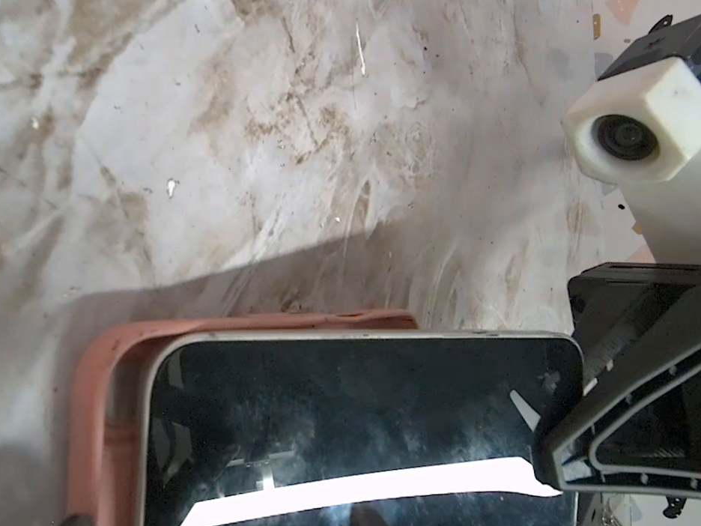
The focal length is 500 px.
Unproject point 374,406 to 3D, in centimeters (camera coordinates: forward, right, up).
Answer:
(13.8, 0.4, -3.5)

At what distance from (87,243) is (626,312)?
197 mm

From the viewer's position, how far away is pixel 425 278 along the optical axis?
9.77 inches

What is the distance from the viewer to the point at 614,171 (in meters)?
0.205

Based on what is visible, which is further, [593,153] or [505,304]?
[505,304]

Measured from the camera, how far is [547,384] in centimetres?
18.7

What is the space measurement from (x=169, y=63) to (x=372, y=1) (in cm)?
11.5

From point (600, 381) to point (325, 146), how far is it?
0.116m

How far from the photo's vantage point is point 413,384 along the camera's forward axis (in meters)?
0.148

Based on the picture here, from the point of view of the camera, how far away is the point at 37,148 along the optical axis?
91mm

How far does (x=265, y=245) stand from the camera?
152 mm

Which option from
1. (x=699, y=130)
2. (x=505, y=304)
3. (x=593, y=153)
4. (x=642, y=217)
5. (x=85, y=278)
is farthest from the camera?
(x=505, y=304)

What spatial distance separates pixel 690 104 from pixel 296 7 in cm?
12.4

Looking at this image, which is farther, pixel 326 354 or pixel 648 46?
pixel 648 46

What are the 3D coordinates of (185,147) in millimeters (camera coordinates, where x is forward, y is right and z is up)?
(125, -43, 28)

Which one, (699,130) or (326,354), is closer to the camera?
(326,354)

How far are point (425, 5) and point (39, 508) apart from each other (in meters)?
0.247

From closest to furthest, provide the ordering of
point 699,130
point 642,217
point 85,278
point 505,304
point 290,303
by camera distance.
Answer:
point 85,278
point 290,303
point 699,130
point 642,217
point 505,304

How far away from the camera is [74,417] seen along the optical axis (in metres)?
0.097

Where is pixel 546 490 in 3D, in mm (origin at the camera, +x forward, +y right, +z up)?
(187, 60, -69)

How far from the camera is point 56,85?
0.311 ft

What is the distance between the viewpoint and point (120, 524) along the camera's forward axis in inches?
3.81
